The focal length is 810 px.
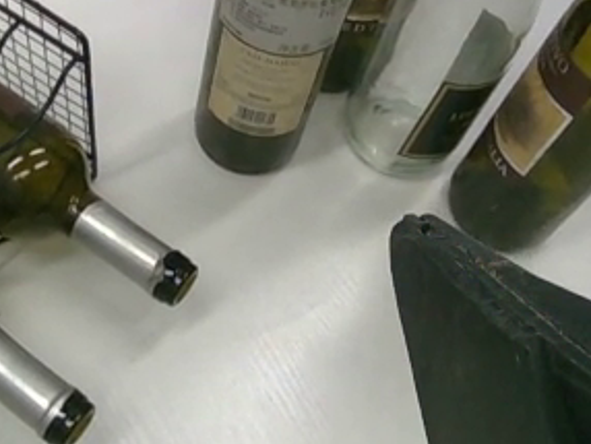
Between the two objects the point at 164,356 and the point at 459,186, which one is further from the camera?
the point at 459,186

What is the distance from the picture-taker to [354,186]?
1.842ft

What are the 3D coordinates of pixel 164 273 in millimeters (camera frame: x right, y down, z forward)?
(-71, 27, 436)

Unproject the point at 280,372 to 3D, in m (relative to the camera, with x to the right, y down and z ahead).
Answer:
(-0.010, 0.087, 0.489)

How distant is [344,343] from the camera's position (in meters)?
0.506

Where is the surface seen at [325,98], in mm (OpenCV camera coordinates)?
(21, -91, 592)

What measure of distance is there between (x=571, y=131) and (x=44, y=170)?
0.930 ft

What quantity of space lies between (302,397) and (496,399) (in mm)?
388

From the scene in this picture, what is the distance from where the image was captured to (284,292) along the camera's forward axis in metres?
0.514

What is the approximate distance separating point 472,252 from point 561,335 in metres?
0.031

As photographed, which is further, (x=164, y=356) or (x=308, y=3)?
(x=164, y=356)

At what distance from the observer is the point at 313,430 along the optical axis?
1.568 ft

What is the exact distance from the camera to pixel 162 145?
21.50 inches

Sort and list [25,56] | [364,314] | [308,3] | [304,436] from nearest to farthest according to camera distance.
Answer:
[308,3], [304,436], [364,314], [25,56]

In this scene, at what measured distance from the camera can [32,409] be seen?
1.284 feet

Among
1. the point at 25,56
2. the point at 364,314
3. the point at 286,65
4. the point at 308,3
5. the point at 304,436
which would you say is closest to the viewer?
the point at 308,3

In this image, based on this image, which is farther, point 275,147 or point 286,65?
point 275,147

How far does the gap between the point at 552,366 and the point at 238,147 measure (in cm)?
43.6

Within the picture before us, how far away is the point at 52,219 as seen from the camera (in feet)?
1.458

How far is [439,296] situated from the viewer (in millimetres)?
129

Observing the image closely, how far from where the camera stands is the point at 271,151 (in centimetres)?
52.4

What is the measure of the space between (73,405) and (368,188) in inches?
10.07

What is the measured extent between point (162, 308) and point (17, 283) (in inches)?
3.49
